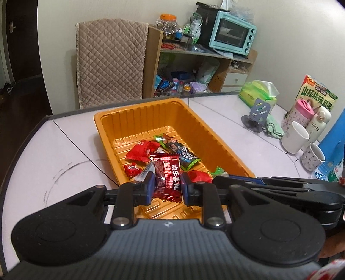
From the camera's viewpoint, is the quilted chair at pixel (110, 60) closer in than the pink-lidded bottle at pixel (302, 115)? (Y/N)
N
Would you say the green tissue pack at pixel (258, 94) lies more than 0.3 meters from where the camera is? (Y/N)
Y
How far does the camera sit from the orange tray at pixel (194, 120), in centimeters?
About 35.9 centimeters
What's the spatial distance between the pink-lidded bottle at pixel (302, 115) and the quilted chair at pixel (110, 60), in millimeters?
About 1016 millimeters
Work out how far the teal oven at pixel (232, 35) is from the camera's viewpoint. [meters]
About 1.008 meters
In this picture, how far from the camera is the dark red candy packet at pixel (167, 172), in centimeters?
About 15.9 centimeters
